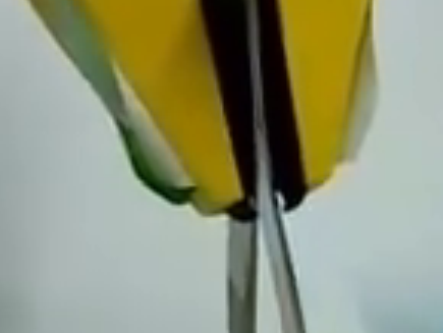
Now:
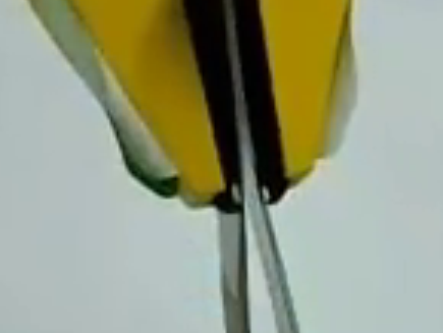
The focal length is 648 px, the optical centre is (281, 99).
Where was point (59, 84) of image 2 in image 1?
out of view
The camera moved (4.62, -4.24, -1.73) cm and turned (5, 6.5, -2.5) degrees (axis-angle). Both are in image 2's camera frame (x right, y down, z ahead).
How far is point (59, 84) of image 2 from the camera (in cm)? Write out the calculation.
Match in image 1: out of view, so can't triangulate
Depth by eye ≈ 42.9 cm
